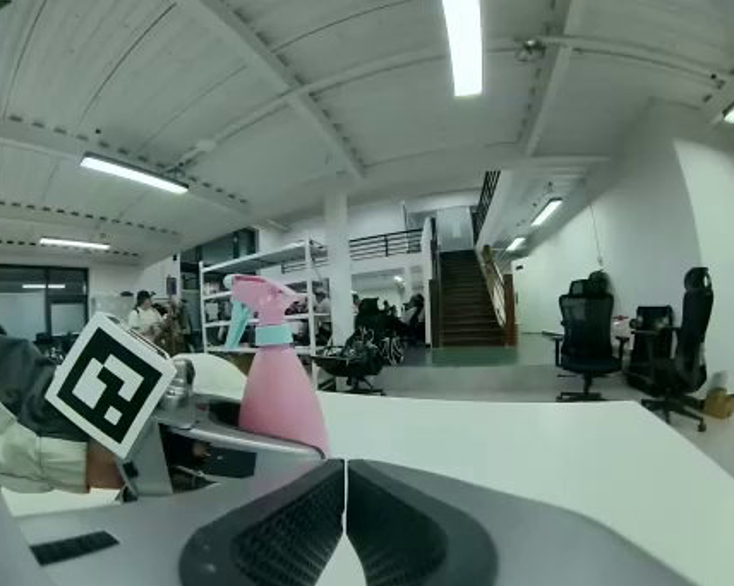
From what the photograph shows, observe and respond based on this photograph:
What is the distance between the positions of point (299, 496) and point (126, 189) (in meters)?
3.953

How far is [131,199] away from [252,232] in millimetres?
2988

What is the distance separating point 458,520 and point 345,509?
4.8cm

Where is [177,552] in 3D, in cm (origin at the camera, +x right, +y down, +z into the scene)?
(-3.6, 4.8, 2.6)

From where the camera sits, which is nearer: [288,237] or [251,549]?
[251,549]

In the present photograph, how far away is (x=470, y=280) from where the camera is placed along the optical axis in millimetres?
5119

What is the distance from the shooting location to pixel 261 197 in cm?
353.9

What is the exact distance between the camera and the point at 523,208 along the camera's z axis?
14.018ft

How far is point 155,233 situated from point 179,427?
511.6 cm

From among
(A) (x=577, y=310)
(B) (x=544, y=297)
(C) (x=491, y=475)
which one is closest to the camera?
(C) (x=491, y=475)

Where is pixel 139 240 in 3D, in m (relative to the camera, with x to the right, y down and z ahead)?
(-3.846, -1.055, 3.549)

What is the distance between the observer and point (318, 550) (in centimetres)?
5.6

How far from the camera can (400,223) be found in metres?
5.508

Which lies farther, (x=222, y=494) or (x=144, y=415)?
(x=144, y=415)

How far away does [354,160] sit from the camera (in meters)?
2.800

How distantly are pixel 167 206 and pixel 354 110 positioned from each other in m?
2.884

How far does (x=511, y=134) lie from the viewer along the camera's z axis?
8.030 ft

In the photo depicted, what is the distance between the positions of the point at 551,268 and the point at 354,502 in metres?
5.644

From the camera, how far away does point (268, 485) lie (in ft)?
0.189

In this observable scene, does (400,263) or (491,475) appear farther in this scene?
(400,263)

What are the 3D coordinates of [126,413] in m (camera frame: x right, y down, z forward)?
(-0.137, 0.064, 0.101)

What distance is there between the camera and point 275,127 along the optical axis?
87.77 inches

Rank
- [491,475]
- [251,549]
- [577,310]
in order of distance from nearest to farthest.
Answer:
[251,549]
[491,475]
[577,310]
